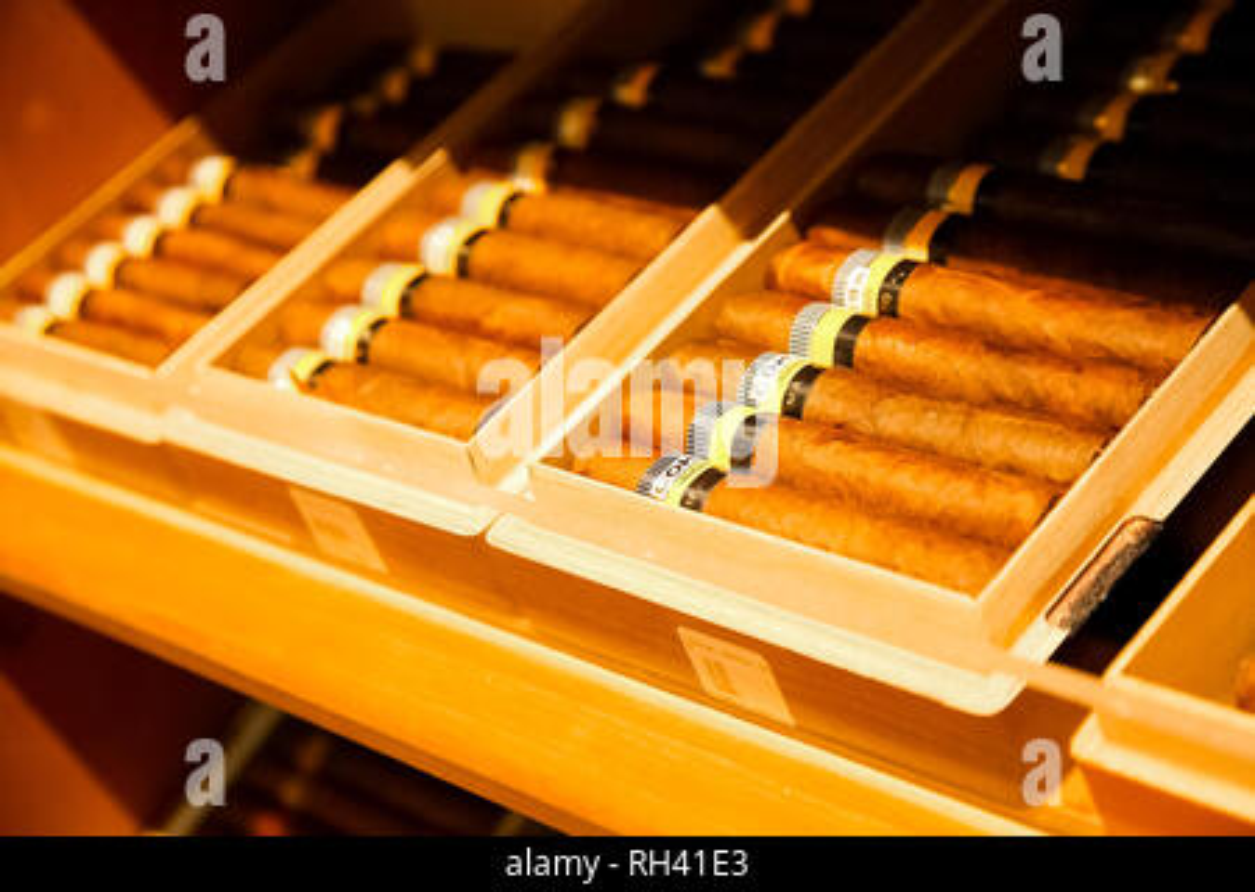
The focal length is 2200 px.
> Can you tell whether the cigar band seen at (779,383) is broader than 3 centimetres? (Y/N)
N.
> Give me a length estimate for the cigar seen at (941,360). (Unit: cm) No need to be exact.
12
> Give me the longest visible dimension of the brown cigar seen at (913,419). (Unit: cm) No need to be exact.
12
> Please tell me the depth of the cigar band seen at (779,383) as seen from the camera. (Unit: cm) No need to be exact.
65
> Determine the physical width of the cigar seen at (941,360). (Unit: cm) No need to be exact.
2
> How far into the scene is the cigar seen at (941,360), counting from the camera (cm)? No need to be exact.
64
